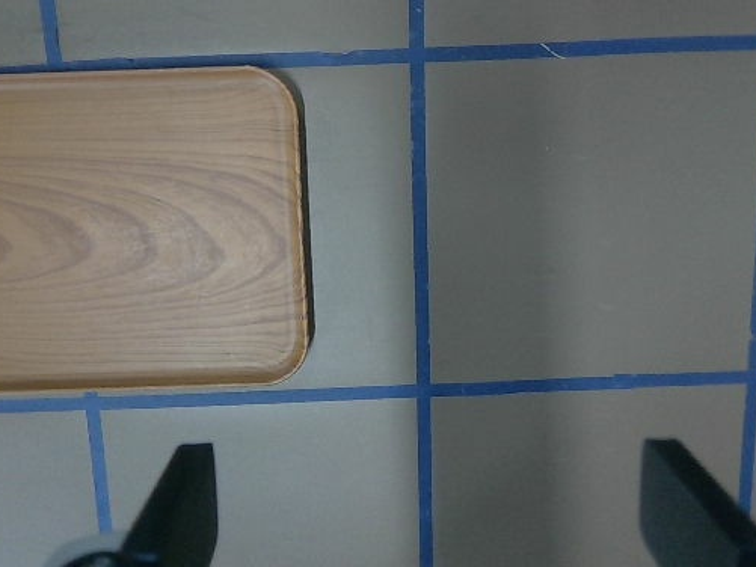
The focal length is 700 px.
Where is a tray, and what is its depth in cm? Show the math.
Pixel: (95, 228)
Edges: (89, 73), (97, 386)
Size in pixels = sqrt((97 - 89)^2 + (386 - 73)^2) = 313 px
Actual size ≈ 22.4 cm
Distance from the camera = focal length * actual size / size in pixels = 700 * 22.4 / 313 = 50.1 cm
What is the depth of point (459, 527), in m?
0.533
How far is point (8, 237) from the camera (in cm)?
48.8
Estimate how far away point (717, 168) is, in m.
0.486
